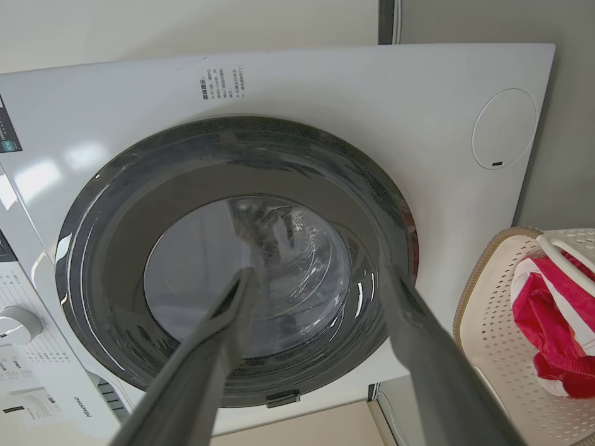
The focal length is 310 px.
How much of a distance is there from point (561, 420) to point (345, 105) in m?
0.523

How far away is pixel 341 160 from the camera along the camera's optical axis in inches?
15.77

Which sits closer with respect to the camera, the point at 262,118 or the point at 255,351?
the point at 262,118

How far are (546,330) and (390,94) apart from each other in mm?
395

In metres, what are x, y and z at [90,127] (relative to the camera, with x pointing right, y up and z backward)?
(-0.240, 0.110, -0.371)

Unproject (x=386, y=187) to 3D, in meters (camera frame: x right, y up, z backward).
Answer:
(0.123, 0.049, -0.424)

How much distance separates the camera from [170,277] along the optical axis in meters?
0.465

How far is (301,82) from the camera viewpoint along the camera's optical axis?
39.0cm

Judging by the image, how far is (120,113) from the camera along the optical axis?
1.213 ft

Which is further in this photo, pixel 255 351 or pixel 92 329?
pixel 255 351

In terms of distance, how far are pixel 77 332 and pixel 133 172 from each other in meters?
0.252

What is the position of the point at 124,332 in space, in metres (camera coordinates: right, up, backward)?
(-0.252, -0.159, -0.444)

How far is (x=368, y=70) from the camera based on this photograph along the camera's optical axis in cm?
40.0

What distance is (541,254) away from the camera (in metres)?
0.404

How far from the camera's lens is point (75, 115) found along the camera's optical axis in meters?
0.366

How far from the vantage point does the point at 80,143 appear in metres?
0.376

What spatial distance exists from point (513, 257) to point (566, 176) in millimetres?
147

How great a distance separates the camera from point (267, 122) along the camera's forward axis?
0.362 metres

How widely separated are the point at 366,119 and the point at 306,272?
0.257 meters

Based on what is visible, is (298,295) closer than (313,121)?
No

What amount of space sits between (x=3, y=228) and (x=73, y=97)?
21.3 cm
